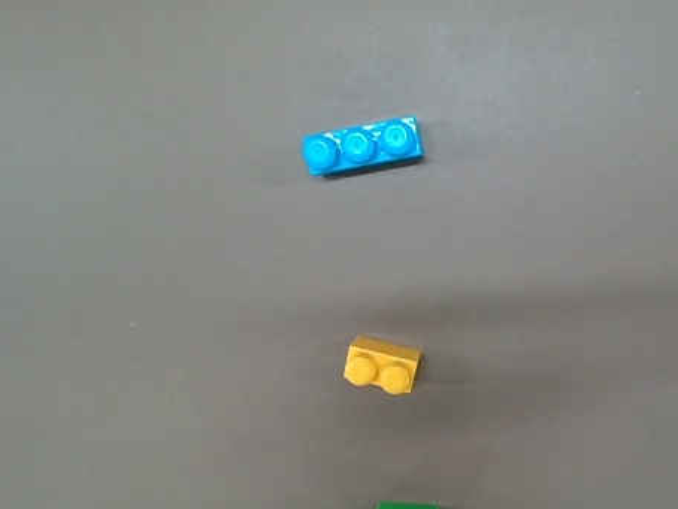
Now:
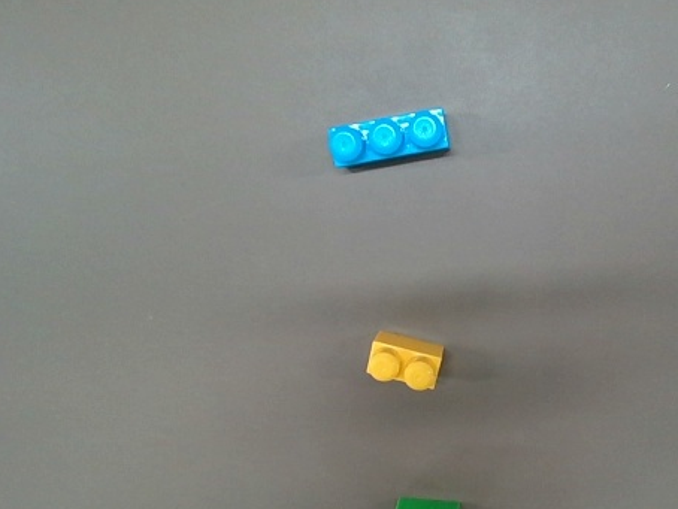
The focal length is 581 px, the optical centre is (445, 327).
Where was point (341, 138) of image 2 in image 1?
[314, 146]
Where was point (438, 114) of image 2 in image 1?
[409, 122]
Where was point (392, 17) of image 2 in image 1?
[365, 27]
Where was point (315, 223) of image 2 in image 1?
[293, 230]
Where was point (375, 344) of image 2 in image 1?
[352, 348]
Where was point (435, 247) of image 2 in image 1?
[410, 252]
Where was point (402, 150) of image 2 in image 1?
[375, 157]
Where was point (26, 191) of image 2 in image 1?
[8, 200]
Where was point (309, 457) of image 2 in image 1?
[290, 461]
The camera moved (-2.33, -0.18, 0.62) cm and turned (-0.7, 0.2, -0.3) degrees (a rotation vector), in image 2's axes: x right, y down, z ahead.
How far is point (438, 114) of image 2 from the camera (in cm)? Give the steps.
Same point in image 1: (409, 122)
Lens distortion: small
With the camera's turn undone = (409, 122) rotated by (0.7, -0.2, 0.3) degrees = (408, 114)
Parallax in x = 408 - 438 = -30 px
Pixels from centre = 408 - 445 = -37 px
Depth = (focal length * move right - pixels from centre * move ahead) / parallax = (581 * (-2.33) - (-37) * 0.62) / (-30) = (-1353.73 - (-22.94)) / (-30) = -1330.79 / (-30) = 44.4 cm
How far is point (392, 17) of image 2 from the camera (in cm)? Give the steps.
Same point in image 1: (365, 27)
Lens distortion: small
With the camera's turn undone = (365, 27) rotated by (0.7, -0.2, 0.3) degrees = (364, 17)
Parallax in x = 364 - 392 = -28 px
Pixels from centre = 364 - 445 = -81 px
Depth = (focal length * move right - pixels from centre * move ahead) / parallax = (581 * (-2.33) - (-81) * 0.62) / (-28) = (-1353.73 - (-50.22)) / (-28) = -1303.51 / (-28) = 46.6 cm
